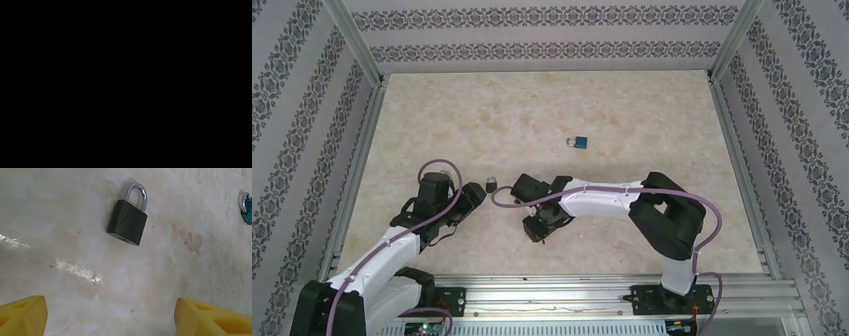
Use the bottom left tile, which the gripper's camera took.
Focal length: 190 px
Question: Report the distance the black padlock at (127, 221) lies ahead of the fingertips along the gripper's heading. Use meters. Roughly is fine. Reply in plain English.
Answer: 0.08 metres ahead.

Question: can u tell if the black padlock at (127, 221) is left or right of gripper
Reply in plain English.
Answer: That's right.

